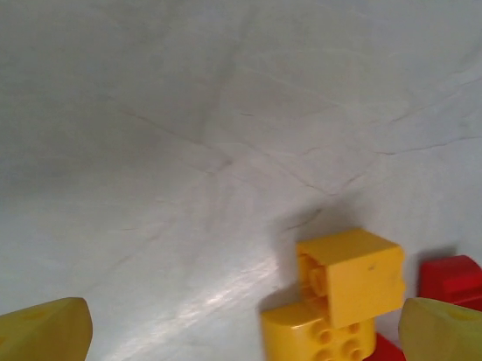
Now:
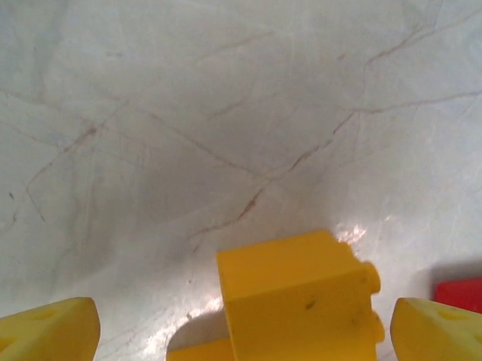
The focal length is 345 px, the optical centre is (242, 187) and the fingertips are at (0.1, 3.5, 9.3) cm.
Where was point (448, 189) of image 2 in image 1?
[428, 202]
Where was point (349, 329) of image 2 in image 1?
[390, 282]
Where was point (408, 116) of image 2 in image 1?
[408, 157]
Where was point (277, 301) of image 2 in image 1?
[354, 266]
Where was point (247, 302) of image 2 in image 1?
[339, 267]
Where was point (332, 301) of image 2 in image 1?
[382, 265]
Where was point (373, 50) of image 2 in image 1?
[391, 117]
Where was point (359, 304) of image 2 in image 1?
[396, 268]
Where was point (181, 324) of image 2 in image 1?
[269, 294]
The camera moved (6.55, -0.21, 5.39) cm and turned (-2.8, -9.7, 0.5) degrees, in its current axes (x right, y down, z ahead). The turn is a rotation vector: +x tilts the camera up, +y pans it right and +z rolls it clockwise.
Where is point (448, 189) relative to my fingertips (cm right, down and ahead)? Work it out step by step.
Same point in image 1: (428, 202)
Lens distortion: small
Corrected for the turn = (428, 202) rotated by (2.8, 9.7, -0.5) degrees = (512, 184)
Parallax in x = 512 - 448 = 64 px
Pixels from centre = 512 - 242 = 270 px
Depth = (focal length · move right - pixels from centre · move ahead) / parallax = (345 · 6.55 - 270 · 5.39) / 64 = (2259.75 - 1455.3) / 64 = 804.45 / 64 = 12.6 cm
Right of the camera = (x - centre x) · depth / focal length = (448 - 242) · 12.6 / 345 = 7.5 cm
Down from the camera = (y - centre y) · depth / focal length = (189 - 187) · 12.6 / 345 = 0.1 cm
Offset = (right, down, depth) - fingertips = (7.5, 0.1, 12.6) - (0.1, 3.5, 9.3) = (7.4, -3.4, 3.3) cm
Would closing now pinch that exact spot? no
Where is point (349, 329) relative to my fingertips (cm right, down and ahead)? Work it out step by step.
Same point in image 1: (390, 282)
Lens distortion: small
Corrected for the turn = (390, 282) rotated by (2.8, 9.7, -0.5) degrees = (464, 270)
Parallax in x = 464 - 349 = 115 px
Pixels from centre = 464 - 242 = 222 px
Depth = (focal length · move right - pixels from centre · move ahead) / parallax = (345 · 6.55 - 222 · 5.39) / 115 = (2259.75 - 1196.58) / 115 = 1063.17 / 115 = 9.2 cm
Right of the camera = (x - centre x) · depth / focal length = (349 - 242) · 9.2 / 345 = 2.9 cm
Down from the camera = (y - centre y) · depth / focal length = (329 - 187) · 9.2 / 345 = 3.8 cm
Offset = (right, down, depth) - fingertips = (2.9, 3.8, 9.2) - (0.1, 3.5, 9.3) = (2.8, 0.3, -0.1) cm
Would closing now pinch that exact spot? maybe
